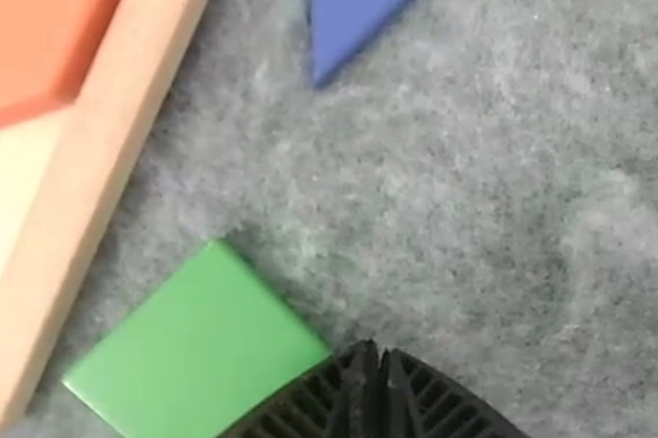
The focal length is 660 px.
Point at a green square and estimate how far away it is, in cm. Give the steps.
Location: (192, 370)
Edges: (121, 434), (273, 293)
Apparent size = sqrt((273 - 121)**2 + (434 - 293)**2) = 207 px
Real size ~ 3.4 cm
Depth = focal length * real size / apparent size = 660 * 3.4 / 207 = 10.8 cm
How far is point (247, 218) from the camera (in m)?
0.12
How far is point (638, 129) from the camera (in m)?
0.13
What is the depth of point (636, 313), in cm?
13.2
